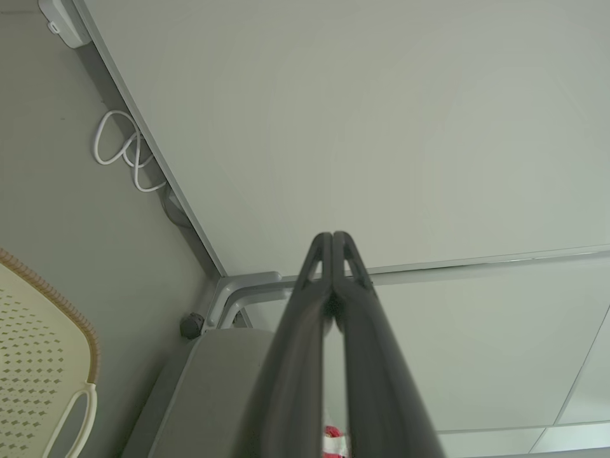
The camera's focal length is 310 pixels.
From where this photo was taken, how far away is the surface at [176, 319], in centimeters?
approximately 81.8 centimeters
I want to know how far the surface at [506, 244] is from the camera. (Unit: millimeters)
approximately 740 millimeters
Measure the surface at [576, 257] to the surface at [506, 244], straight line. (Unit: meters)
approximately 0.196 meters
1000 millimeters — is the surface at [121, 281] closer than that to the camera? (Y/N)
Y
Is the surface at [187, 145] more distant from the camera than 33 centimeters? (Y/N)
Y
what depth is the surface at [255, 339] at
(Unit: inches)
approximately 28.6 inches
